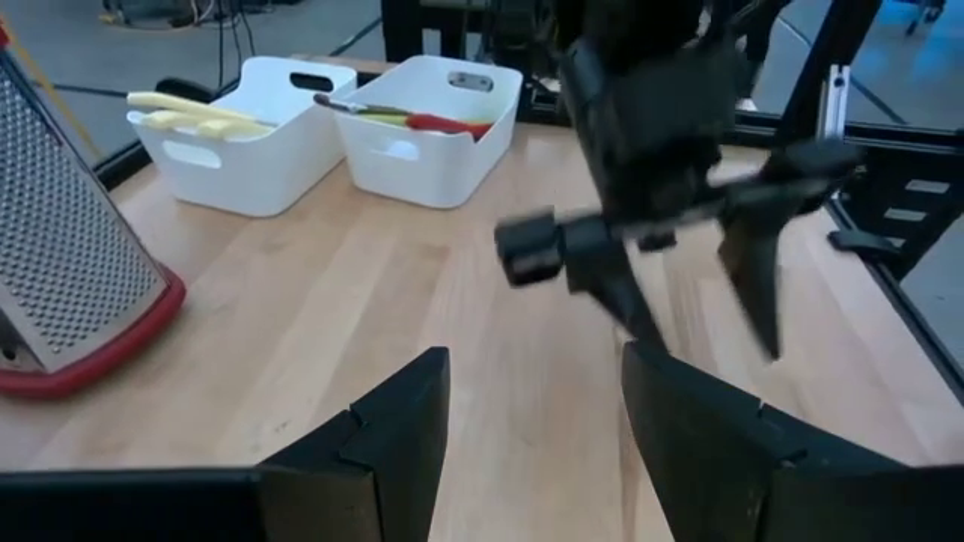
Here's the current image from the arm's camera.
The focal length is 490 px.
| the grater side relative to gripper (left/right) | left |
| fingertip plane to the grater | 168 millimetres |
